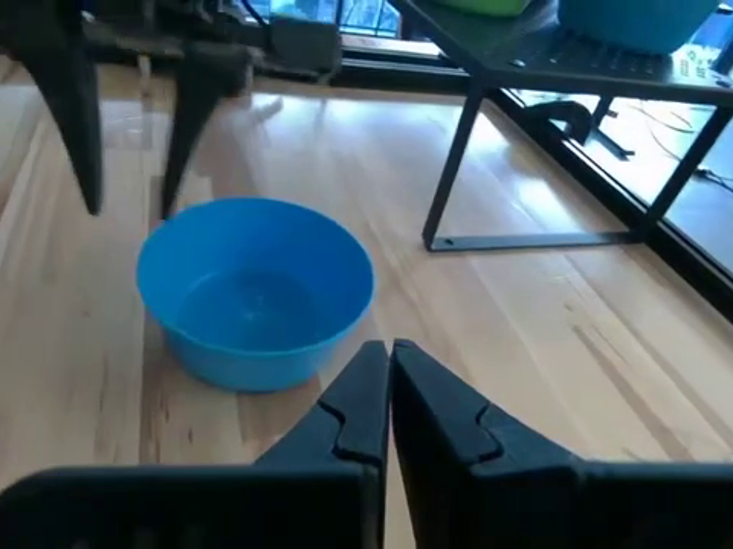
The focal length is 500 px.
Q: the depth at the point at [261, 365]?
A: 22.5 centimeters
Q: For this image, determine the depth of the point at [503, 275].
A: 37.1 centimeters
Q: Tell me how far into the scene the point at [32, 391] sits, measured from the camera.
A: 22.5 centimeters
